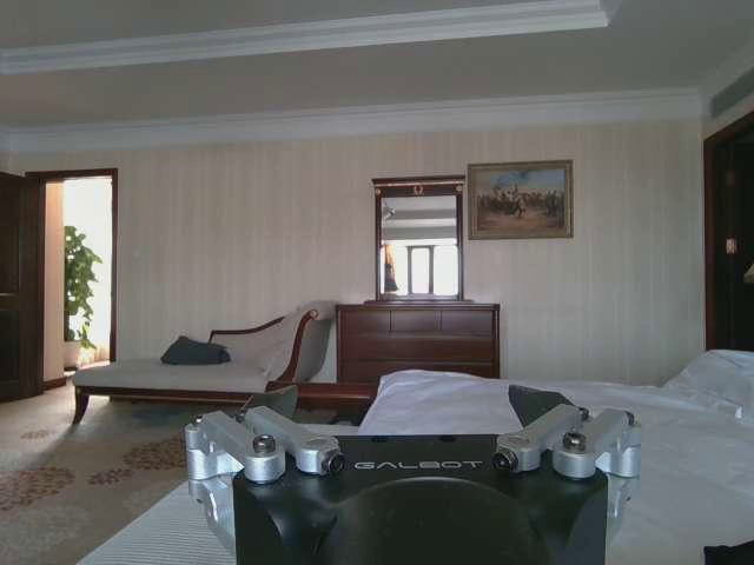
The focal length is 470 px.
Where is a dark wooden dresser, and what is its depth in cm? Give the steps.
Location: (385, 338)
Opposite edges: (338, 342), (499, 339)
Size in pixels = √((499 − 338)² + (342 − 339)²) = 161 px
Actual size ≈ 109.0 cm
Distance = focal length × actual size ÷ size in pixels = 470 × 109.0 ÷ 161 = 318.2 cm
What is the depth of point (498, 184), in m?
3.50
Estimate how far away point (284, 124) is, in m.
3.75
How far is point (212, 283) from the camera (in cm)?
379.9
